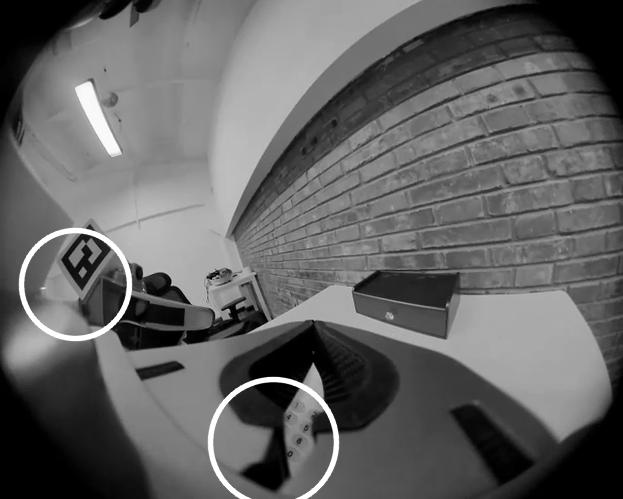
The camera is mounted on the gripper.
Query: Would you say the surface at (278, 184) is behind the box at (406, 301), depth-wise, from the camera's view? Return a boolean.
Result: True
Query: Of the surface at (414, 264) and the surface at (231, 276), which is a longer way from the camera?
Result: surface at (231, 276)
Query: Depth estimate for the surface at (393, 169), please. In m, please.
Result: 0.358
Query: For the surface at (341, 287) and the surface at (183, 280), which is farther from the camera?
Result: surface at (183, 280)
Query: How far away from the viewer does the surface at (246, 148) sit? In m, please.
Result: 0.727
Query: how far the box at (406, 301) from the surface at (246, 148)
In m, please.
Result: 1.020
